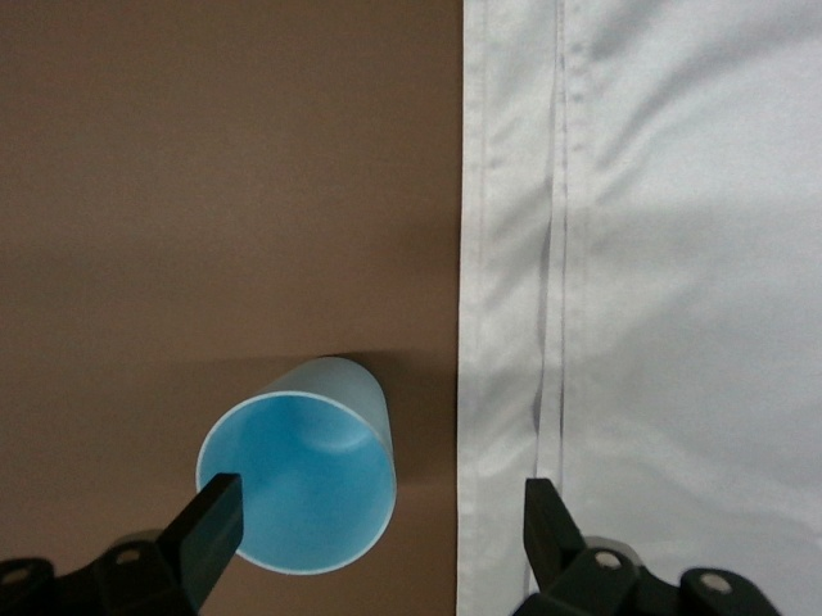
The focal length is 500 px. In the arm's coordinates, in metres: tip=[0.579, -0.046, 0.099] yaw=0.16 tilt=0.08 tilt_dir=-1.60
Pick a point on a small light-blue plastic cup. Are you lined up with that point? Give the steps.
Small light-blue plastic cup: at (299, 480)
Spot straight below the gripper: (389, 461)
Offset right in the picture ≈ -0.049 m
Offset up in the picture ≈ -0.035 m
Picture right, in the arm's axes = (cos(yaw), sin(yaw)) = (cos(0.16), sin(0.16)) = (0.987, 0.159)
Picture up, in the arm's axes = (-sin(yaw), cos(yaw)) = (-0.159, 0.987)
Move = offset right × picture right + offset up × picture up = -0.049 × (0.987, 0.159) + (-0.035) × (-0.159, 0.987) = (-0.043, -0.042) m
Target = tip + move = (0.579, -0.046) + (-0.043, -0.042) = (0.536, -0.088) m
Length of the move = √((-0.043)² + (-0.042)²) = 0.060 m
Lined up (within 0.02 m)? 0.060 ≥ 0.02, so no
